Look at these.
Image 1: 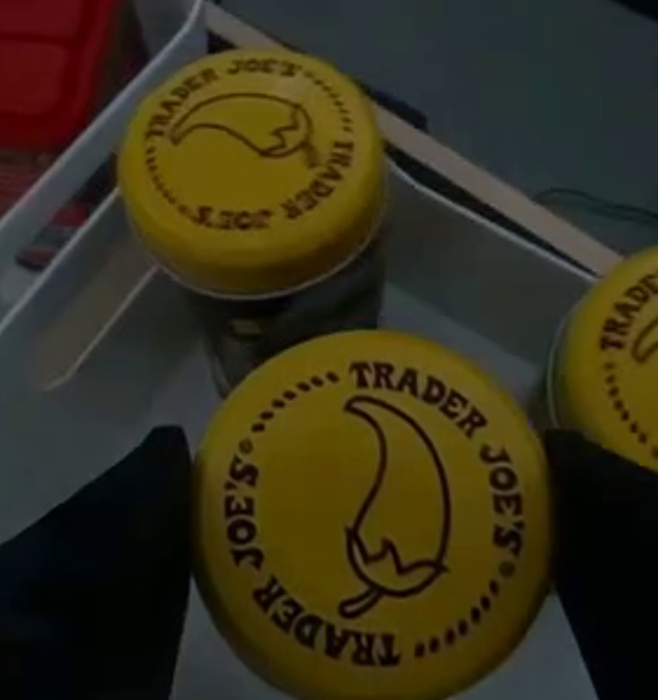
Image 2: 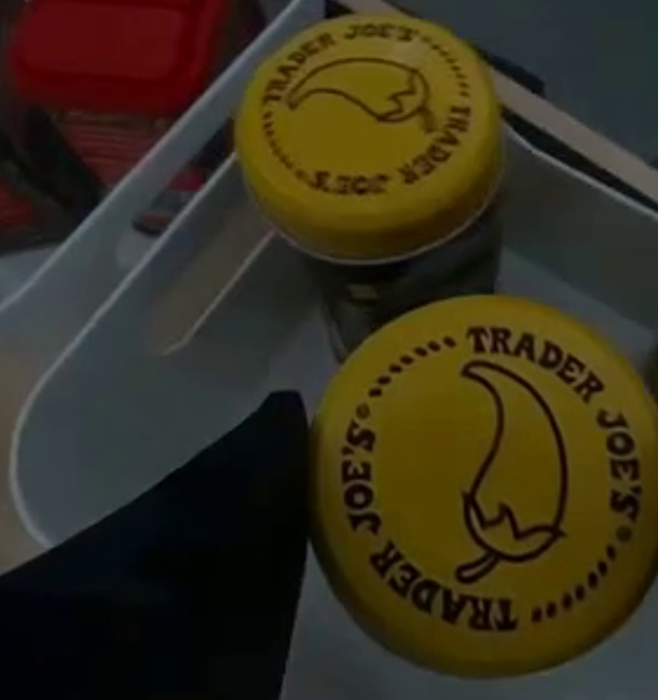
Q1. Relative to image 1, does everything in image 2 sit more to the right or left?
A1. Right

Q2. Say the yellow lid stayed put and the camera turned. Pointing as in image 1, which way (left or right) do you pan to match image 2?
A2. Left

